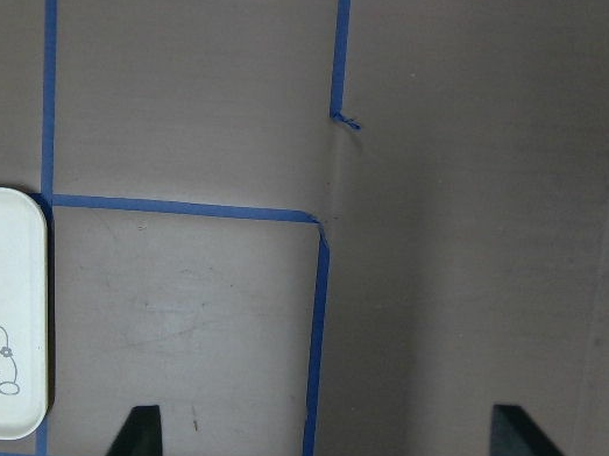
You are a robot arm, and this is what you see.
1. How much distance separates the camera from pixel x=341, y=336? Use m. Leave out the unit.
0.478
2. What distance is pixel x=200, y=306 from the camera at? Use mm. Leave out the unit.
472
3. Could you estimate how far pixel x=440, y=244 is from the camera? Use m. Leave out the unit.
0.469
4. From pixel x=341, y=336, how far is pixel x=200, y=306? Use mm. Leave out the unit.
127
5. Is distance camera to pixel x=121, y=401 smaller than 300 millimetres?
nope
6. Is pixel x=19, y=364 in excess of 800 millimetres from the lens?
nope
